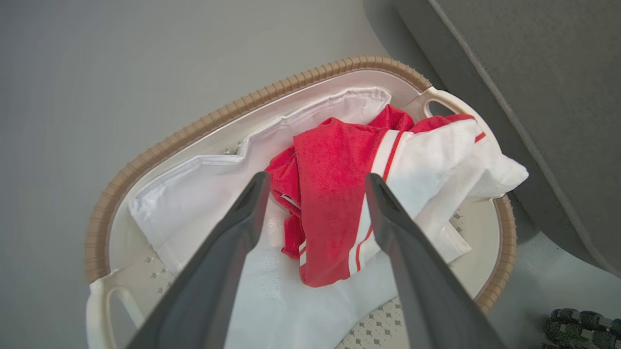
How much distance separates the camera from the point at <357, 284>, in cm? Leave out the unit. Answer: 24.9
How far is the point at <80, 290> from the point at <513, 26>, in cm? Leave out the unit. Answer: 54.2
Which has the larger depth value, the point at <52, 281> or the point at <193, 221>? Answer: point at <52, 281>
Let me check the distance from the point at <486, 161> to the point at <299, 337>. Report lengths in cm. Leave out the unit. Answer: 23.0
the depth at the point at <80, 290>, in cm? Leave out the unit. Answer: 24.4
